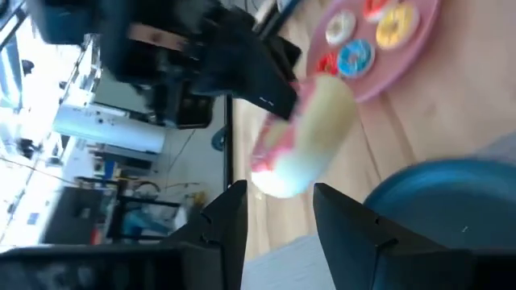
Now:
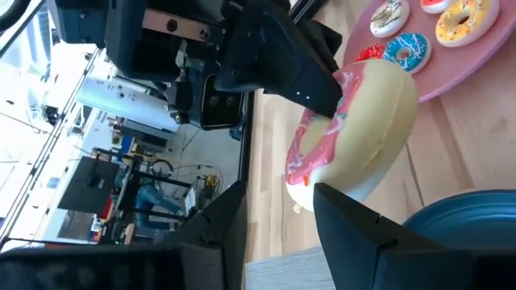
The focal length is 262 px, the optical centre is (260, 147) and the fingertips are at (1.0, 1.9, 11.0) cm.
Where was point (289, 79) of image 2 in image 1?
[256, 87]
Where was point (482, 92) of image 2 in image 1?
[416, 84]
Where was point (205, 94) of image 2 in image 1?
[180, 97]
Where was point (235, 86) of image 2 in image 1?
[207, 90]
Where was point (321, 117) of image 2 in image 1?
[281, 118]
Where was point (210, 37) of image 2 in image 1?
[188, 48]
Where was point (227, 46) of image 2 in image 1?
[205, 57]
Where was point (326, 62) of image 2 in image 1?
[285, 73]
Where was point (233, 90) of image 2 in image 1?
[205, 94]
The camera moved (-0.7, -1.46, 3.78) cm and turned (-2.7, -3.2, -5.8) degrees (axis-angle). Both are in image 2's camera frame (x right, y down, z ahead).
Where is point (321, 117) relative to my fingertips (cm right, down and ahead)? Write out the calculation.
In image 1: (281, 118)
Lens distortion: small
With the camera's turn undone = (281, 118) rotated by (2.7, 3.2, 5.8) degrees = (299, 108)
Parallax in x = 299 − 321 = -22 px
Pixels from centre = 299 − 260 = 39 px
Depth = (focal length × move right − pixels from centre × move ahead) / parallax = (262 × (-0.7) − 39 × 3.78) / (-22) = (-183.4 − 147.42) / (-22) = -330.82 / (-22) = 15.0 cm
Right of the camera = (x − centre x) × depth / focal length = (321 − 260) × 15.0 / 262 = 3.5 cm
Down from the camera = (y − centre y) × depth / focal length = (117 − 147) × 15.0 / 262 = -1.7 cm
From the fingertips = (right, down, depth) − fingertips = (3.5, -1.7, 15.0) − (1.0, 1.9, 11.0) = (2.5, -3.6, 4.0) cm
If I closed now, would that point be between the fingertips? no
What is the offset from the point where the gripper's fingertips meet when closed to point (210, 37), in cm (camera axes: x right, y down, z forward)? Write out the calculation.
In image 1: (188, 48)
Lens distortion: small
With the camera's turn undone = (188, 48) rotated by (2.7, 3.2, 5.8) degrees = (213, 29)
Parallax in y = 29 − 37 = -8 px, too small to triangulate
Depth by eye ≈ 14.9 cm
Right of the camera = (x − centre x) × depth / focal length = (210 − 260) × 14.9 / 262 = -2.8 cm
Down from the camera = (y − centre y) × depth / focal length = (37 − 147) × 14.9 / 262 = -6.3 cm
From the fingertips = (right, down, depth) − fingertips = (-2.8, -6.3, 14.9) − (1.0, 1.9, 11.0) = (-3.8, -8.2, 3.9) cm
If I closed now, would that point be between the fingertips? no
